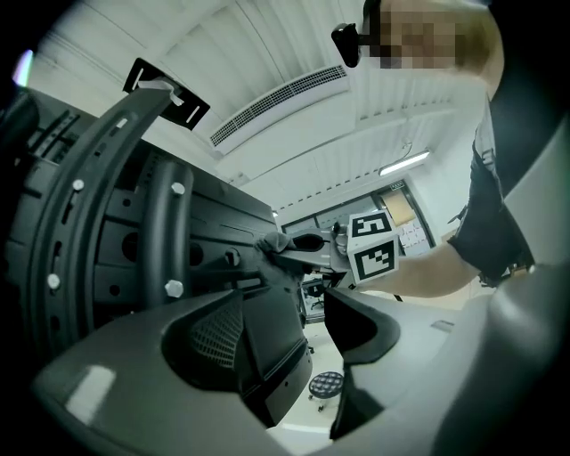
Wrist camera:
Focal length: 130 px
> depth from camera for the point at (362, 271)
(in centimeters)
15.6 cm
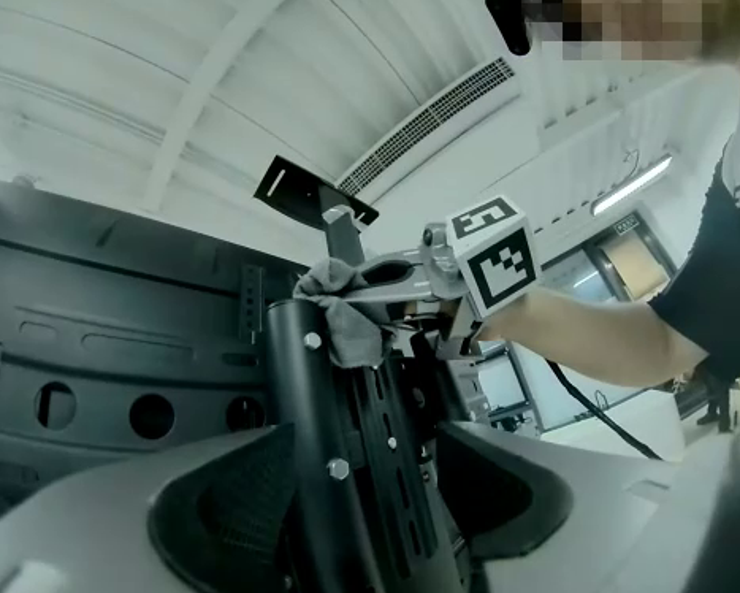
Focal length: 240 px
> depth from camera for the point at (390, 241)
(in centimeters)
188.8 cm
